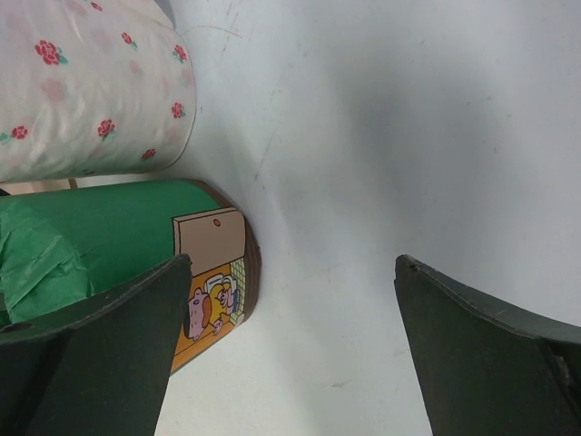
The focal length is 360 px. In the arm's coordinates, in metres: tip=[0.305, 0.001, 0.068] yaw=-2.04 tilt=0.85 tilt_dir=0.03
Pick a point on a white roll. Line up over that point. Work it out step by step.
White roll: at (97, 91)
Spot straight below the gripper: (338, 237)
Offset right in the picture: about -0.091 m
Offset up in the picture: about 0.074 m
Picture right, in the arm's axes = (cos(yaw), sin(yaw)) = (cos(-2.04), sin(-2.04)) = (-0.452, -0.892)
Picture up, in the arm's axes = (-sin(yaw), cos(yaw)) = (0.892, -0.452)
Move = offset right * picture right + offset up * picture up = -0.091 * (-0.452, -0.892) + 0.074 * (0.892, -0.452) = (0.107, 0.048) m
New position = tip + move = (0.305, 0.001) + (0.107, 0.048) = (0.412, 0.049) m
Distance to move = sqrt(0.107^2 + 0.048^2) = 0.117 m
Already lined up (within 0.02 m)? 0.117 >= 0.02, so no
